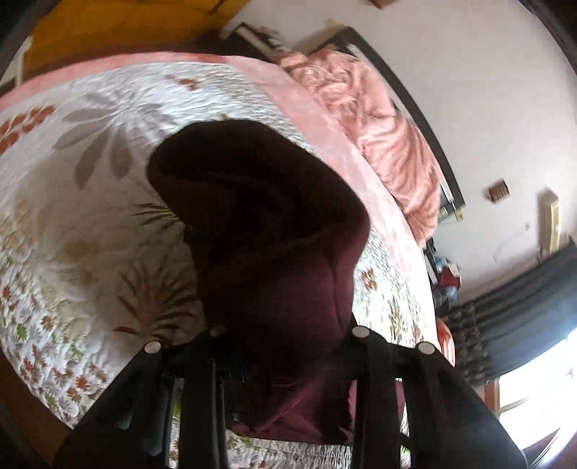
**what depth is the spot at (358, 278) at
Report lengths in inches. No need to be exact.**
18 in, roughly.

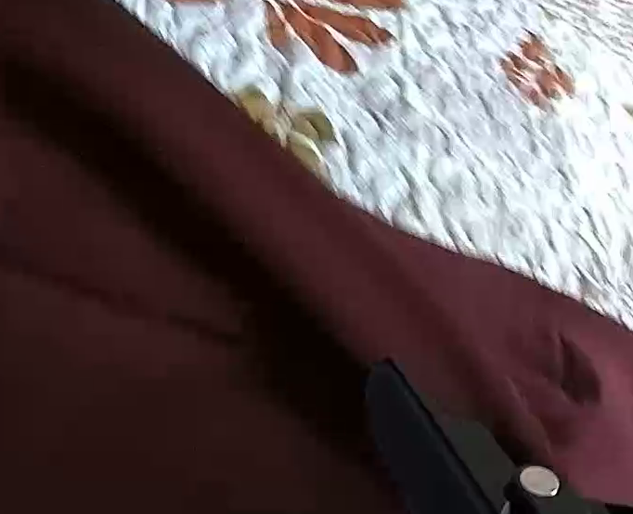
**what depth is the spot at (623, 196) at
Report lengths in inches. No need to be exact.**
15 in, roughly.

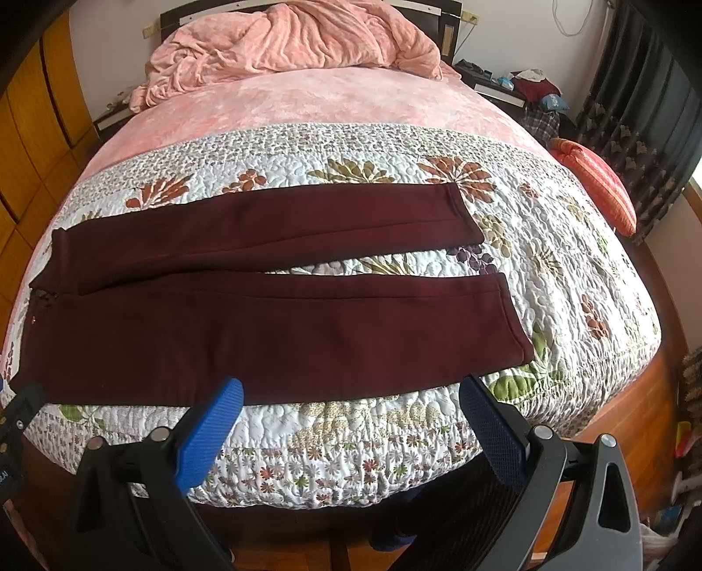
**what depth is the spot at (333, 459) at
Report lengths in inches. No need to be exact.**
9 in, roughly.

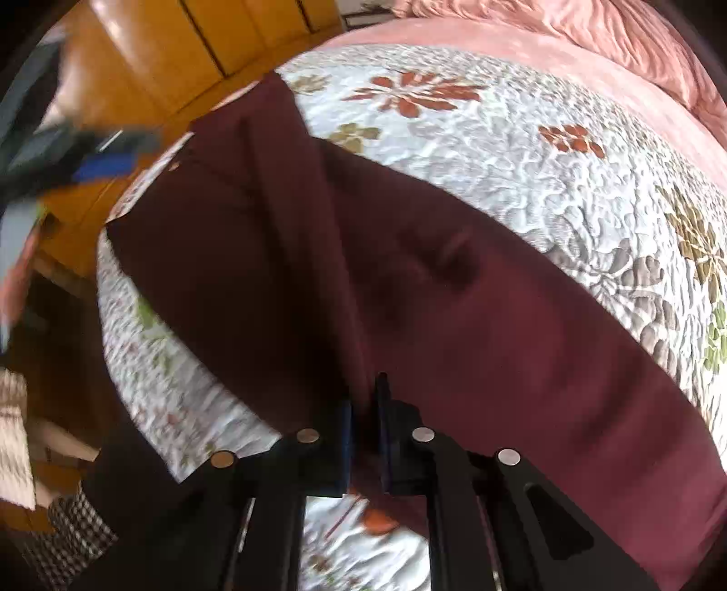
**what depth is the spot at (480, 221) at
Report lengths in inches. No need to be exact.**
6 in, roughly.

